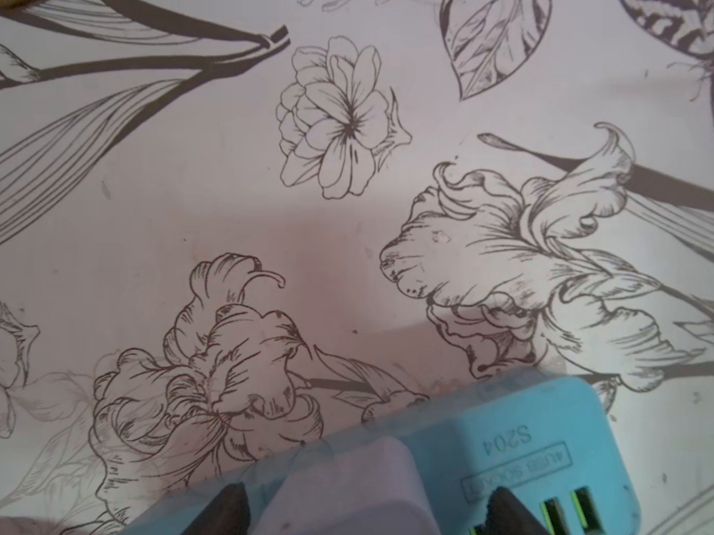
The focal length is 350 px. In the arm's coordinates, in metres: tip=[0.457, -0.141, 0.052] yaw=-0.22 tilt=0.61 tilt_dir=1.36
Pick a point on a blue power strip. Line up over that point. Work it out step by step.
Blue power strip: pixel (518, 432)
Where the gripper would land: (368, 506)
Offset right in the image ≈ 0.045 m
Offset up in the image ≈ 0.016 m
Image right, in the arm's axes = (cos(yaw), sin(yaw)) = (cos(-0.22), sin(-0.22)) = (0.976, -0.218)
Image up, in the arm's axes = (-sin(yaw), cos(yaw)) = (0.218, 0.976)
Move = offset right × image right + offset up × image up = 0.045 × (0.976, -0.218) + 0.016 × (0.218, 0.976) = (0.047, 0.006) m
Goal = tip + move = (0.457, -0.141) + (0.047, 0.006) = (0.504, -0.135) m
Distance to move = √(0.047² + 0.006²) = 0.047 m
Lined up to begin with (within 0.02 m)? 0.047 ≥ 0.02, so no
